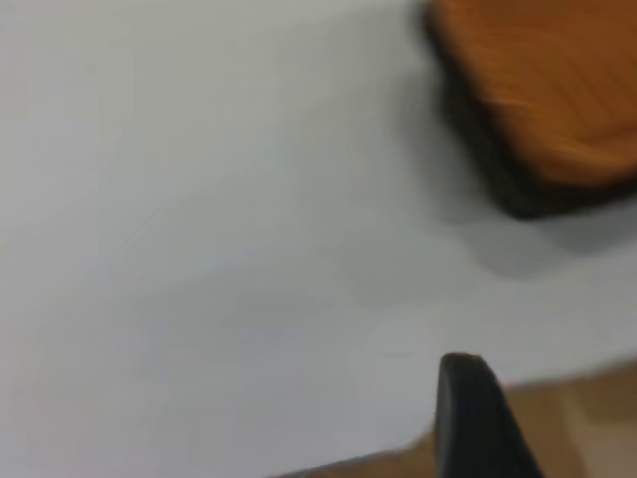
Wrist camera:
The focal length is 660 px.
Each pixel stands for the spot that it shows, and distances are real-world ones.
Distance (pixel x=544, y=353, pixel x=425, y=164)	17.6 cm
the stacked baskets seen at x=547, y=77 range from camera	52.1 cm
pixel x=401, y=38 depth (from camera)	61.1 cm
